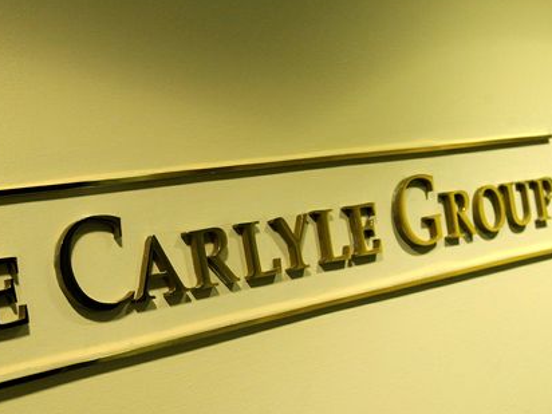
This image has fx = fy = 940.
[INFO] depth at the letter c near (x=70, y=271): 47.8 in
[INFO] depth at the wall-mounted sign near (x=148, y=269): 49.9 in
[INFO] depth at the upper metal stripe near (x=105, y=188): 49.3 in
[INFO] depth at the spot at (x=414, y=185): 60.3 in
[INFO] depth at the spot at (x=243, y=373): 53.0 in
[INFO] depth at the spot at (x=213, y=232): 52.0 in
